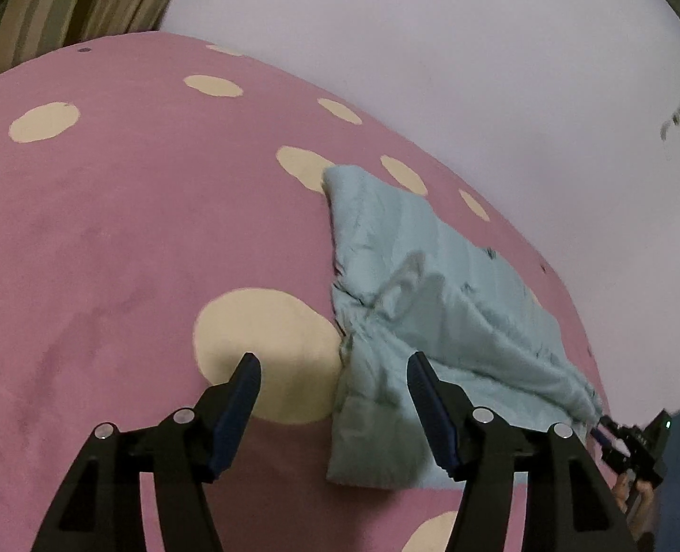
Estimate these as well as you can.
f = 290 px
Q: Give a pixel on a pink bed cover, and its distance along the optical axis in m.
A: (113, 245), 0.148 m
Q: Point to the pale wall.
A: (476, 66)
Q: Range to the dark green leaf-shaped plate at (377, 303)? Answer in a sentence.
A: I don't see any dark green leaf-shaped plate in this image.
